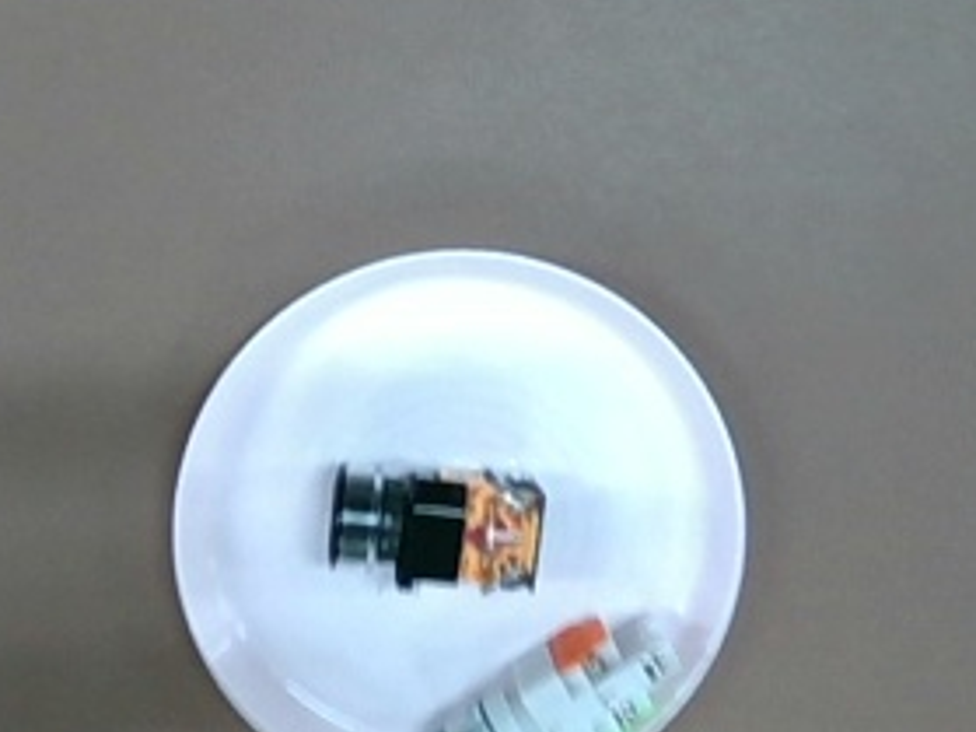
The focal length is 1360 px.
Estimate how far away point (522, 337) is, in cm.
43.4
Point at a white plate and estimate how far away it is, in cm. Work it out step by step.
Location: (442, 358)
Edges: (176, 530), (743, 530)
Size in the image = 743 - 176 = 567 px
Real size ≈ 18.3 cm
Distance from the camera = focal length × real size / size in the image = 1360 × 18.3 / 567 = 43.9 cm
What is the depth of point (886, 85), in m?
0.423
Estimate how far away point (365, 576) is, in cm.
45.1
